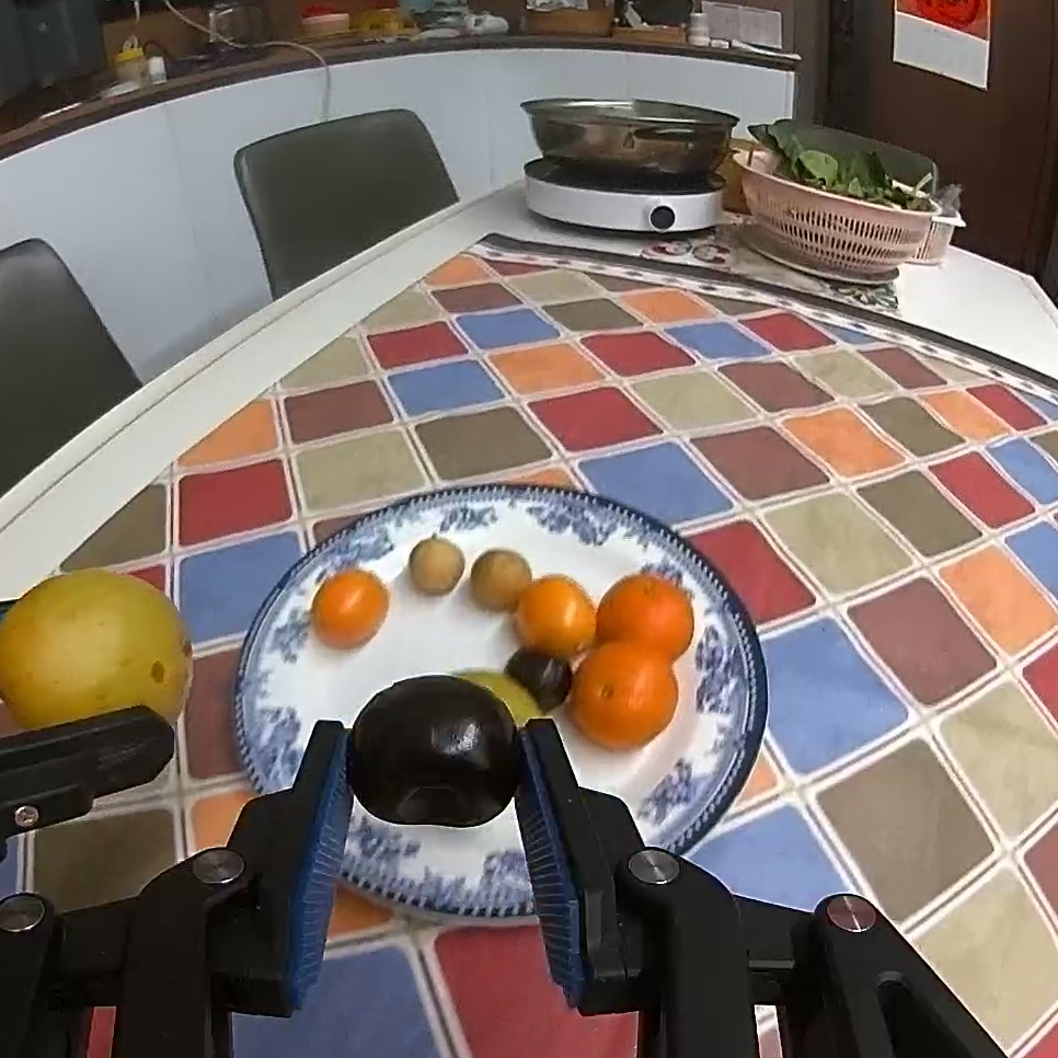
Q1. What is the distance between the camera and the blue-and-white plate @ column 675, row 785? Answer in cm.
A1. 22.4 cm.

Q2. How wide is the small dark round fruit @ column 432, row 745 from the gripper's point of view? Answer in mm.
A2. 28 mm.

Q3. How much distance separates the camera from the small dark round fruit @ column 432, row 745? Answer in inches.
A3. 4.1 in.

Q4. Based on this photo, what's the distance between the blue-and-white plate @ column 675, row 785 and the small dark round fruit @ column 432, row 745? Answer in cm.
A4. 15.8 cm.

